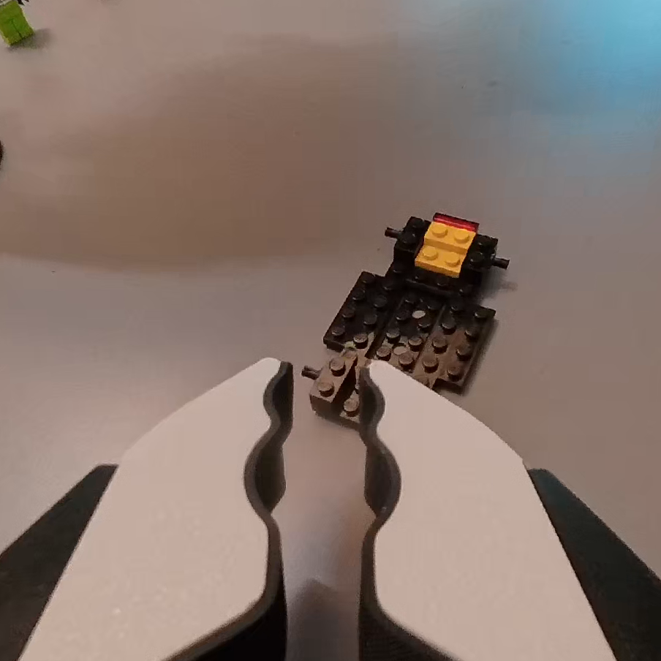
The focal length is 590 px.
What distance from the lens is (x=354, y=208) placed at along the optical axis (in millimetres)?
238

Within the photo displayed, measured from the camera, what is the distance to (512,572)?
73 millimetres

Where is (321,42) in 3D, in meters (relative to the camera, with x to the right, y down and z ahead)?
(-0.004, -0.136, 0.311)

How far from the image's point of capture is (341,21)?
1.054 ft

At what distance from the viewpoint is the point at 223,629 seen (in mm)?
64

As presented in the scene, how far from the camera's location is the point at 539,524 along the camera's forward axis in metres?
0.081

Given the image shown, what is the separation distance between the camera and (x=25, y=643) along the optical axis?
62 mm

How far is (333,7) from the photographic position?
329 millimetres

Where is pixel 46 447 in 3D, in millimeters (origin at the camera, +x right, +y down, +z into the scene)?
(-90, 39, 184)

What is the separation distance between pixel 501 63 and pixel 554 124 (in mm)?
48

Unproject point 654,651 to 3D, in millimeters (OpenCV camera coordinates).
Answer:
(37, 37, 62)

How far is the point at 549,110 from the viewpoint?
26.2 centimetres

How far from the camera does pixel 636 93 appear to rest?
26.3cm
